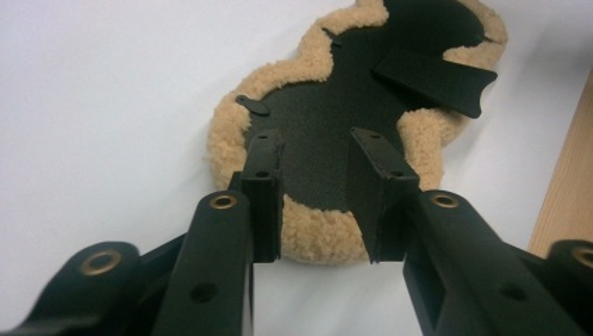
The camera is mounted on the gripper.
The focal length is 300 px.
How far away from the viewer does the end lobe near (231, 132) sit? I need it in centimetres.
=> 16.2
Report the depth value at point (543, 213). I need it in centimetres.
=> 21.6
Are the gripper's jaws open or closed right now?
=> open
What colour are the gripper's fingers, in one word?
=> Black
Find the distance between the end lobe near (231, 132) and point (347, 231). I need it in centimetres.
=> 7.9
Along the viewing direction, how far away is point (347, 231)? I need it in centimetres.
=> 14.0
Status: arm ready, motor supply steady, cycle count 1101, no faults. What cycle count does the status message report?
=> 1101 cycles
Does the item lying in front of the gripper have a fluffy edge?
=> Yes, it has a fluffy edge around it.
